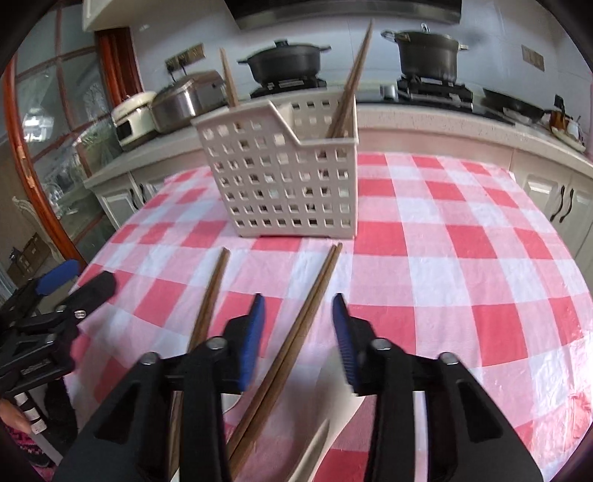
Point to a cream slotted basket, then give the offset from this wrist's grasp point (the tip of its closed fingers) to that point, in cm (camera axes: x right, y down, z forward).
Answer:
(285,178), offset (-1.2, -9.8, 7.7)

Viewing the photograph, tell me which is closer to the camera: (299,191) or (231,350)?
(231,350)

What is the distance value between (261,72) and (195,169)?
1.170ft

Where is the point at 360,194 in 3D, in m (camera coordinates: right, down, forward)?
(0.088, -0.071, 0.307)

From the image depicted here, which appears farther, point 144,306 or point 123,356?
point 144,306

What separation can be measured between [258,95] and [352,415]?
2.421 ft

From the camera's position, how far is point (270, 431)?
11.3 centimetres

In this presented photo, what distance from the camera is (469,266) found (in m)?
0.181

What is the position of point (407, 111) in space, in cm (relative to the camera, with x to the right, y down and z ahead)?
(20.6, -25.0, 34.0)

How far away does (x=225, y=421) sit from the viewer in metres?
0.119

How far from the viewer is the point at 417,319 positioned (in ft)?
0.516

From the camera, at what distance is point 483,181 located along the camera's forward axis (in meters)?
0.295

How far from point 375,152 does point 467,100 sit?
0.398m

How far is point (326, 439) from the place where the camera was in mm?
103

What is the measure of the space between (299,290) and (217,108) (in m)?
0.866

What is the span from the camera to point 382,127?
37.4 centimetres

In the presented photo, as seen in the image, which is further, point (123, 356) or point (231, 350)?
point (123, 356)

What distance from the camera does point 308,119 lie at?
0.756 feet
